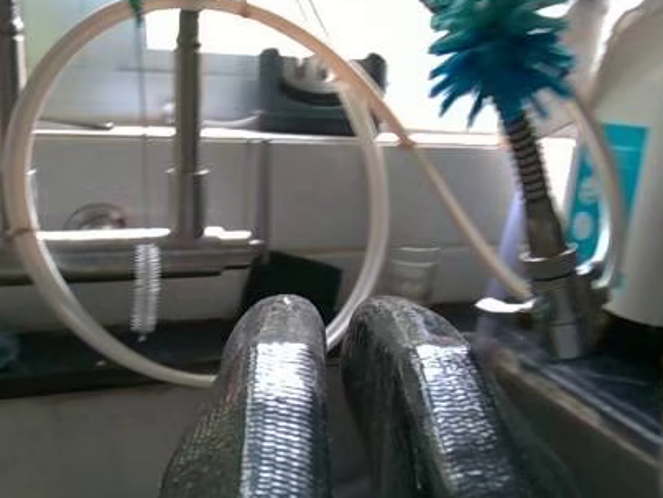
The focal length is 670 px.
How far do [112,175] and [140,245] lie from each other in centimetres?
7.9

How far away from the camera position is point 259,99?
1.585 feet

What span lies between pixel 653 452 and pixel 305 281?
0.751ft

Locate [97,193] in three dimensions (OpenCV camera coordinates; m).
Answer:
(-0.147, -0.035, 0.405)

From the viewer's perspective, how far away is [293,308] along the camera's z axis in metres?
0.097

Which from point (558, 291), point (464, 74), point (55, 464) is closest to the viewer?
point (464, 74)

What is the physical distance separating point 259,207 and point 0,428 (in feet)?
0.650

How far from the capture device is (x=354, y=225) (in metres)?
0.466

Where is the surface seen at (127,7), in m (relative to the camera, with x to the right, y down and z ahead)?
(-0.108, -0.129, 0.344)

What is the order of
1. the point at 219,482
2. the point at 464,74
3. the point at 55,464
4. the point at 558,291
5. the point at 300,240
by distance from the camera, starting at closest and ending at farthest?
the point at 219,482
the point at 464,74
the point at 558,291
the point at 55,464
the point at 300,240

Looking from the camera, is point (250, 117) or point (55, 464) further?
point (250, 117)

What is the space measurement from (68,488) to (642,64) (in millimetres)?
430

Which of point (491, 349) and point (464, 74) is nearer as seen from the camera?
point (464, 74)

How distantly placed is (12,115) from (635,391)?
385mm

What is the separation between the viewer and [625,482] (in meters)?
0.354

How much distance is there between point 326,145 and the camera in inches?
17.67

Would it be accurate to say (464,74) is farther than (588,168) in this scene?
No

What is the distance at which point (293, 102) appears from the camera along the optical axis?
481 millimetres

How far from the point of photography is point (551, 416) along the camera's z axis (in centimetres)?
40.2

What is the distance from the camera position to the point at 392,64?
1.641ft

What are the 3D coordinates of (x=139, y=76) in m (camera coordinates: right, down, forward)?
(-0.119, -0.107, 0.402)

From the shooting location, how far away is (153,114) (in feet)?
1.364
